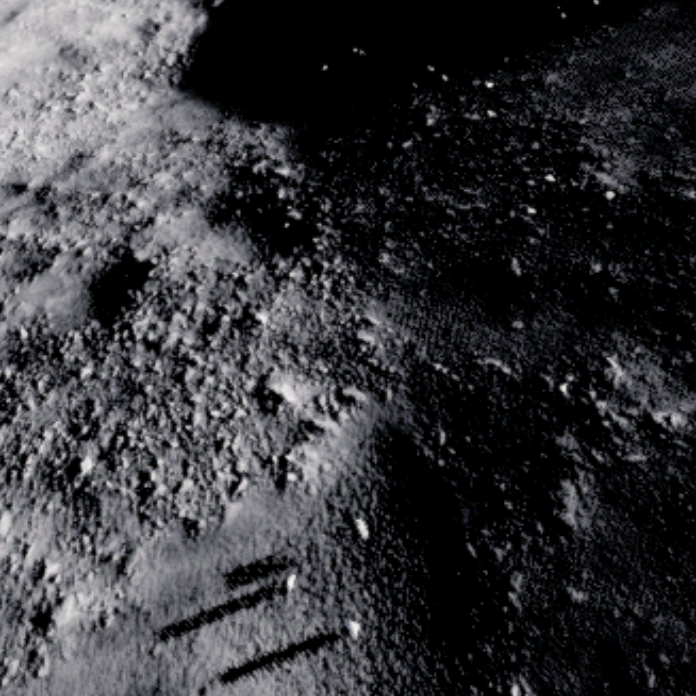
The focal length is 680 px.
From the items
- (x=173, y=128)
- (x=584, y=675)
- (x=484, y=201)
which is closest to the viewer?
(x=584, y=675)

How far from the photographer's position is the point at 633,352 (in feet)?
8.77

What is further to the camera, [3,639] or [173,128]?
[173,128]

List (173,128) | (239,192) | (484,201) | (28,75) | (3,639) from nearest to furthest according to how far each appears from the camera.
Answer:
(3,639)
(484,201)
(239,192)
(173,128)
(28,75)

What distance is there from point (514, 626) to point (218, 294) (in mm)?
2114

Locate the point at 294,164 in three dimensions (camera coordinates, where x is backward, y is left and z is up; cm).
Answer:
(-482, 40, 134)

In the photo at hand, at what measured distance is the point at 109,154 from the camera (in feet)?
18.4

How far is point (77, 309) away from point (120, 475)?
1361 mm

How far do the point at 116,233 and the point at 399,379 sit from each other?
2422 mm

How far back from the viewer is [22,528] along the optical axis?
8.15ft

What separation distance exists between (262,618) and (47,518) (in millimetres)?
936

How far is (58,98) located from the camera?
661cm

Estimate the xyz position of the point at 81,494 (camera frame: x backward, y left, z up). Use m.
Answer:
(-2.58, 1.03, -0.55)

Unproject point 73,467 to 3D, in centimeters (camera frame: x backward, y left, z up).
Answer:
(-270, 111, -47)

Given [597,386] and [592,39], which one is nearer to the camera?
[597,386]

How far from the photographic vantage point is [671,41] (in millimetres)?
4343

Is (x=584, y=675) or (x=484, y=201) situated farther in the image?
(x=484, y=201)

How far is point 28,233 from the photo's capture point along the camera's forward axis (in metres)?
4.53

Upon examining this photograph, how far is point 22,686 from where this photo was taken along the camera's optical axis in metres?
2.06

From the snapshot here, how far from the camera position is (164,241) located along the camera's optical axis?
414 centimetres

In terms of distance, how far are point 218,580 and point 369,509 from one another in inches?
21.3

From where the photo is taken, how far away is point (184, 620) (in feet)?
7.11

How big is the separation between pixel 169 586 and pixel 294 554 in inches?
16.3
